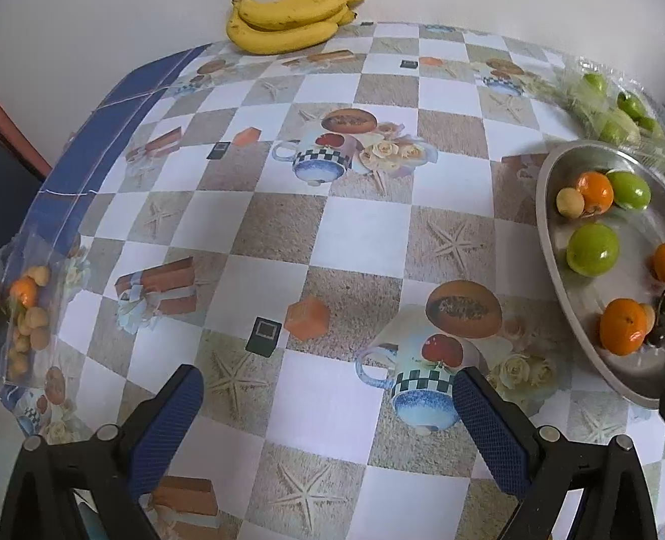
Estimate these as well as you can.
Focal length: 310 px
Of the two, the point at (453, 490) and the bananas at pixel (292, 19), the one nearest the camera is the point at (453, 490).
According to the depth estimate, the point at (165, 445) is 0.071 m from the camera.
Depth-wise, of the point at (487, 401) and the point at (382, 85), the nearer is the point at (487, 401).
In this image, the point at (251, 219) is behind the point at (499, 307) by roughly 0.059 m.
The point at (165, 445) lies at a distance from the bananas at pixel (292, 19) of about 0.478 m.
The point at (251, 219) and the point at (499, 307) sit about 0.202 m from each other.
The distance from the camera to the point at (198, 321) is 0.216 m.
